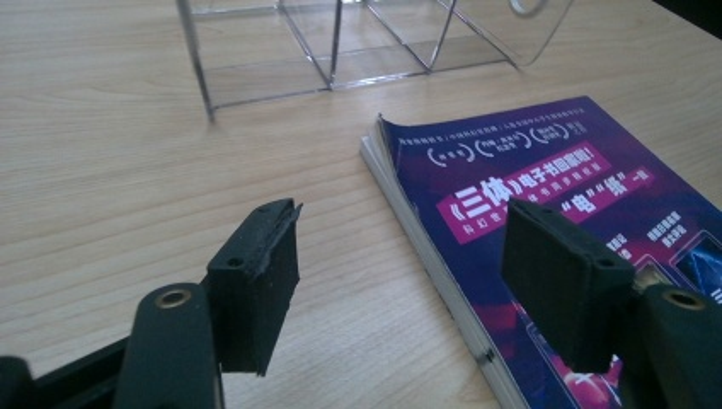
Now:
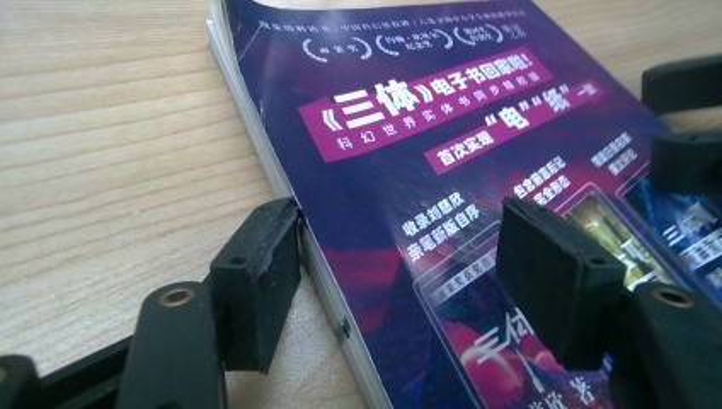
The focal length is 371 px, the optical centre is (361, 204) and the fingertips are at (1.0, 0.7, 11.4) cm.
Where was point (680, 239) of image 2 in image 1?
out of view
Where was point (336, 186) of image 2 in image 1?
[469, 261]
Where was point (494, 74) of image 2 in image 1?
[565, 167]
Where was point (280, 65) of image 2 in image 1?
[418, 172]
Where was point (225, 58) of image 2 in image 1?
[382, 169]
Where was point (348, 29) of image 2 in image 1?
[455, 138]
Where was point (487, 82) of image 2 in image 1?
[560, 174]
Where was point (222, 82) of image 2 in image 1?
[372, 181]
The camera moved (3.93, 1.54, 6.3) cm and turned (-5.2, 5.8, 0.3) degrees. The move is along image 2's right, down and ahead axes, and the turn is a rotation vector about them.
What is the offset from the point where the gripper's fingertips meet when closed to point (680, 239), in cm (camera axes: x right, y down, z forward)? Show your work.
In image 1: out of view, so can't triangulate
Depth by eye ≈ 13.5 cm
Right of the camera ≈ 11.8 cm
Down from the camera ≈ 1.3 cm
Offset = (right, down, depth) - fingertips = (11.8, 1.3, 13.5) - (1.0, 0.7, 11.4) = (10.8, 0.6, 2.1) cm
Would closing now pinch that exact spot? no
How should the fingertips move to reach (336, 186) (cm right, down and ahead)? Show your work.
In image 1: (469, 261)
Lens distortion: small
Corrected for the turn = (469, 261) rotated by (5.2, -5.8, -0.3) degrees = (429, 226)
Parallax in x = 429 - 336 = 93 px
Pixels from centre = 429 - 361 = 68 px
Depth = (focal length × move right - pixels from centre × move ahead) / parallax = (371 × 3.93 - 68 × 6.3) / 93 = (1458.03 - 428.4) / 93 = 1029.63 / 93 = 11.1 cm
Right of the camera = (x - centre x) × depth / focal length = (336 - 361) × 11.1 / 371 = -0.7 cm
Down from the camera = (y - centre y) × depth / focal length = (186 - 204) × 11.1 / 371 = -0.5 cm
Offset = (right, down, depth) - fingertips = (-0.7, -0.5, 11.1) - (1.0, 0.7, 11.4) = (-1.7, -1.2, -0.3) cm
Would closing now pinch that exact spot? maybe
